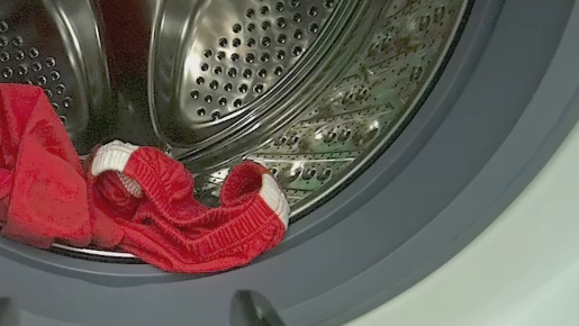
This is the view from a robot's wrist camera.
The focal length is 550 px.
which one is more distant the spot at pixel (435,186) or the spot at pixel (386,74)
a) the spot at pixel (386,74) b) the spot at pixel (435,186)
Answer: a
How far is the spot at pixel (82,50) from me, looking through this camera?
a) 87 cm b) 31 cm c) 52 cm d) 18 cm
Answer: c
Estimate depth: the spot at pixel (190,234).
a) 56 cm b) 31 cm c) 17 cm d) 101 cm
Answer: b
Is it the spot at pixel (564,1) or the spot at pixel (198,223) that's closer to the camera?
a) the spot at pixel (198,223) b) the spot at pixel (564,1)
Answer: b
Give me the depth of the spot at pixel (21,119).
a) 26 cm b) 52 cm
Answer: a
